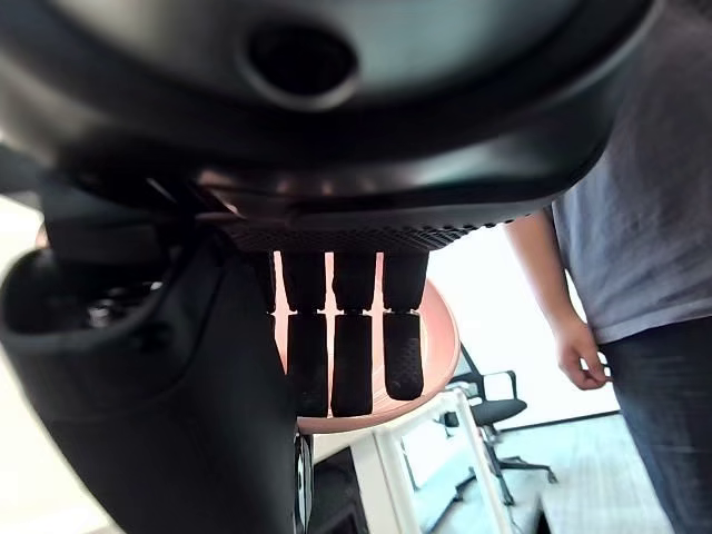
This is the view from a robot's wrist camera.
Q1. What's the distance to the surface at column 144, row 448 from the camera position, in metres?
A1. 0.049 m

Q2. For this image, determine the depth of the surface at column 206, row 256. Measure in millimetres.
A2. 55 mm

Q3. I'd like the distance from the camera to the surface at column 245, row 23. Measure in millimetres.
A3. 38 mm

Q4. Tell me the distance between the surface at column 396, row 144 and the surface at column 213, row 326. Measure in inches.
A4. 1.6 in

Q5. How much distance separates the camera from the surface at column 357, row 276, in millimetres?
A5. 131 mm

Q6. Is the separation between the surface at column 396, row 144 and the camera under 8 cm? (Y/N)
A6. Y

